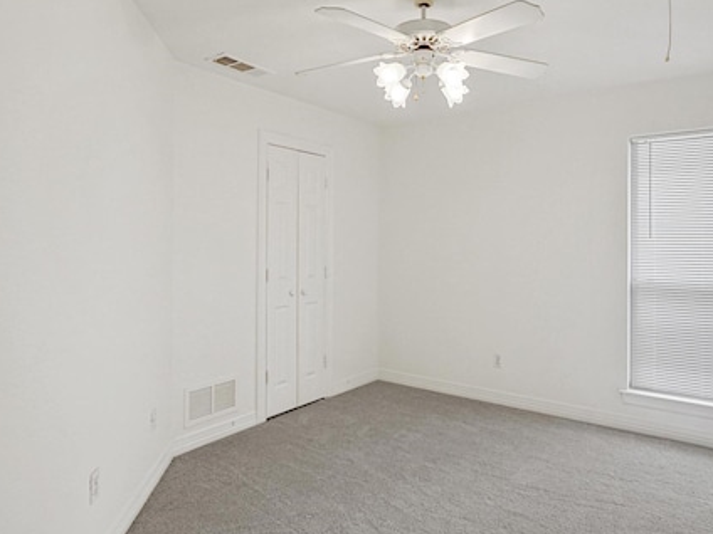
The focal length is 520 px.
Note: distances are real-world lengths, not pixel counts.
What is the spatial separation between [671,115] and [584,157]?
2.20ft

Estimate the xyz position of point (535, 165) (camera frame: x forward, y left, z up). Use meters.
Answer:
(4.24, -1.51, 0.86)

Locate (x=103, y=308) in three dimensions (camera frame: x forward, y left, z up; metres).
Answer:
(2.40, 1.10, -0.17)

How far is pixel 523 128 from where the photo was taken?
4.29m

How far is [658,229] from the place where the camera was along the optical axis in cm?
369

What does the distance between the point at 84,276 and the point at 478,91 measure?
9.97 ft

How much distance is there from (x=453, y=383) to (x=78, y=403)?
11.1ft

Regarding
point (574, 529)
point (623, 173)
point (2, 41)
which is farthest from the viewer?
point (623, 173)

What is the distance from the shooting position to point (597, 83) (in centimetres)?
364

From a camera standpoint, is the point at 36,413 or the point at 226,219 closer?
the point at 36,413

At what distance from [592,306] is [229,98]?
10.5 ft

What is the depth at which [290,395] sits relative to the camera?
4.47 m

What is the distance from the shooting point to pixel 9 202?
1.66 meters

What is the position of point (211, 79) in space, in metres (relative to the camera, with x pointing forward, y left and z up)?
(3.73, 1.02, 1.34)

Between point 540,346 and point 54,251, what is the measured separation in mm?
3573

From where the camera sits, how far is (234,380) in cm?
399

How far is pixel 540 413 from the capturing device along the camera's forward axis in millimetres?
4263

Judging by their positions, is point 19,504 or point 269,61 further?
point 269,61

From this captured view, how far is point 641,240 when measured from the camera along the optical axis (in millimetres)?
3774

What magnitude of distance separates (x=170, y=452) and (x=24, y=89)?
8.28ft

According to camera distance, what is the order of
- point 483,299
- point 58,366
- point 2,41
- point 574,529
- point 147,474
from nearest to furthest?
point 2,41, point 58,366, point 574,529, point 147,474, point 483,299

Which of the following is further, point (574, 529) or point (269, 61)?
point (269, 61)

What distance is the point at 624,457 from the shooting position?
337 cm
